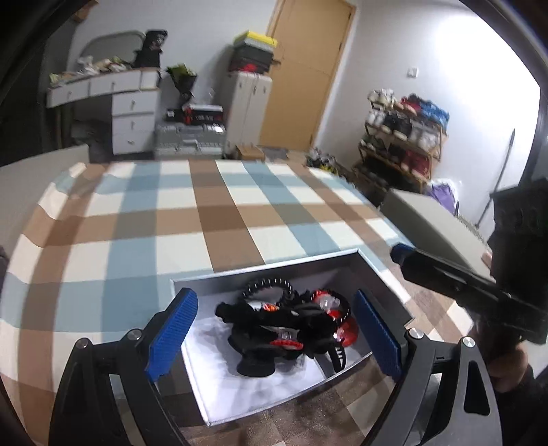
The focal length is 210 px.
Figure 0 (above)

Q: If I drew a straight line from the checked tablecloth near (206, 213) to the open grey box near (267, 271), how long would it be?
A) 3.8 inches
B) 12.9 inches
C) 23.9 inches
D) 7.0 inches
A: D
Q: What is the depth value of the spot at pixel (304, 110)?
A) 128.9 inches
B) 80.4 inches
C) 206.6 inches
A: B
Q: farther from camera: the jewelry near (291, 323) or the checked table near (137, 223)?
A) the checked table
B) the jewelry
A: A
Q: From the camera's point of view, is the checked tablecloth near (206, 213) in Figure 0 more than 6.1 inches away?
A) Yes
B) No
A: A
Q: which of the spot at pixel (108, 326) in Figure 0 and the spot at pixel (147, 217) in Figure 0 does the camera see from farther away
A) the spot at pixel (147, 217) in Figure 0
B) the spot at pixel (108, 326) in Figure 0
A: A
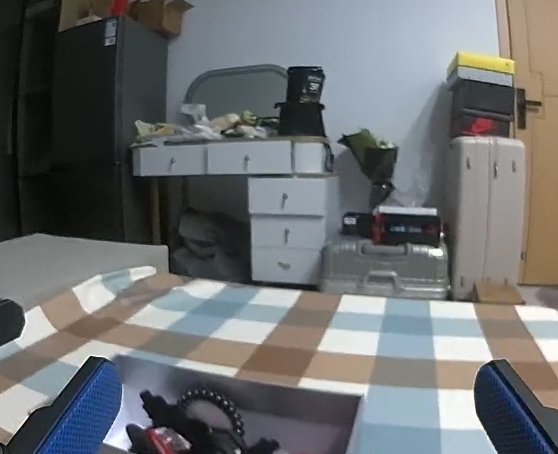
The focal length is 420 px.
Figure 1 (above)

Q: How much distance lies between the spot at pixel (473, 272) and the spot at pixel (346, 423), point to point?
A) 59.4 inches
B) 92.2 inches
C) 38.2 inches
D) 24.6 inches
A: A
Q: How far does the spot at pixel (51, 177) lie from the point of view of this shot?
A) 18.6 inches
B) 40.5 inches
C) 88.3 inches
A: C
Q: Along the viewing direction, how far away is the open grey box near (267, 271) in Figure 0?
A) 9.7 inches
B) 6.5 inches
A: B
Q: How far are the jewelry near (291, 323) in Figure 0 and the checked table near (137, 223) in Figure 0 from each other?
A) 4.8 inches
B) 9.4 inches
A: B
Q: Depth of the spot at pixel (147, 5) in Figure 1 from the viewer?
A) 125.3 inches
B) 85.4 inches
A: B
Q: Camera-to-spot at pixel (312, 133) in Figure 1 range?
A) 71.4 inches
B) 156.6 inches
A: A
